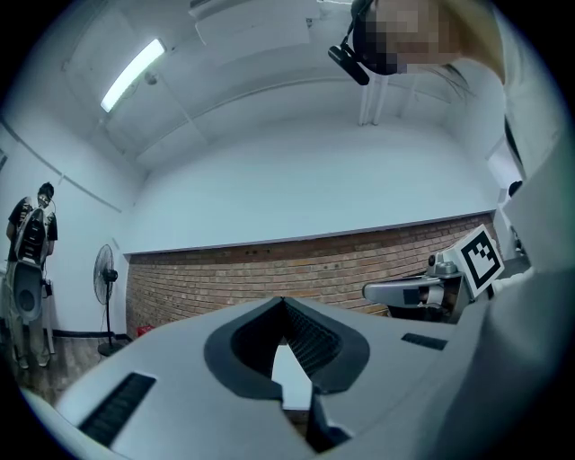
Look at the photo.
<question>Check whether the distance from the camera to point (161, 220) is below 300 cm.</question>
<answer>yes</answer>
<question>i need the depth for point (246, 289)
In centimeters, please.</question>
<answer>~107.2 cm</answer>
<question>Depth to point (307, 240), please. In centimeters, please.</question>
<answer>~114.0 cm</answer>
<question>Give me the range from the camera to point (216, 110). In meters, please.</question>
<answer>~1.421 m</answer>
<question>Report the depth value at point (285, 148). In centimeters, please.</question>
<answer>~140.2 cm</answer>
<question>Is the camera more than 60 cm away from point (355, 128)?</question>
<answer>yes</answer>
